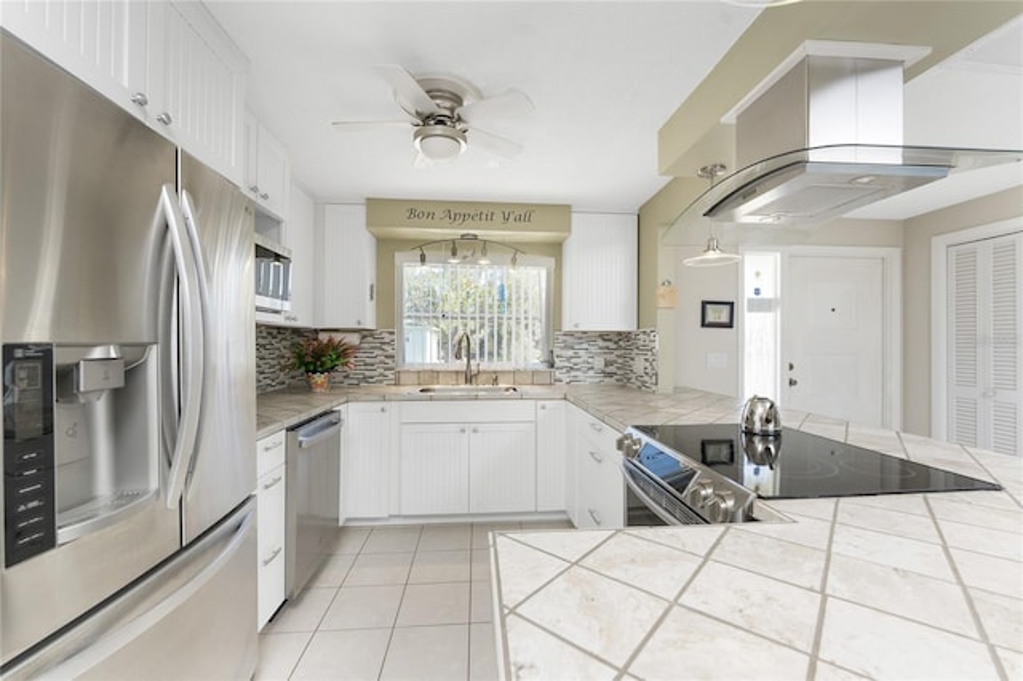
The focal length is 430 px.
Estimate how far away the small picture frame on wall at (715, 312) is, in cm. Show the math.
Endpoints: (700, 314), (734, 314)
Actual size ≈ 26.2 cm
Apparent size = 734 - 700 = 34 px
Depth = focal length * actual size / apparent size = 430 * 26.2 / 34 = 331.4 cm
